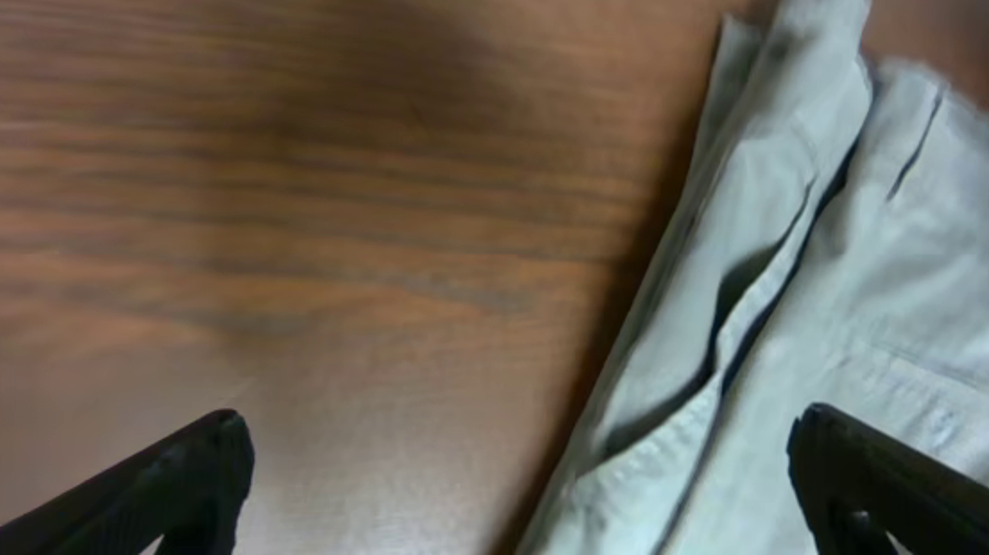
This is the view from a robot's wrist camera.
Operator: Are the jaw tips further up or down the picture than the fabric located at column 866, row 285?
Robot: Down.
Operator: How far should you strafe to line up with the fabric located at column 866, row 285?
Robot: Right 16.3 cm.
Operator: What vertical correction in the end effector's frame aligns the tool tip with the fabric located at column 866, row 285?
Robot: Down 7.1 cm.
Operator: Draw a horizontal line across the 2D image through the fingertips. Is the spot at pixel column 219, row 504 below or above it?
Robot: Below.
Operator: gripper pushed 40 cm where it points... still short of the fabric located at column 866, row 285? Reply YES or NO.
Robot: NO.
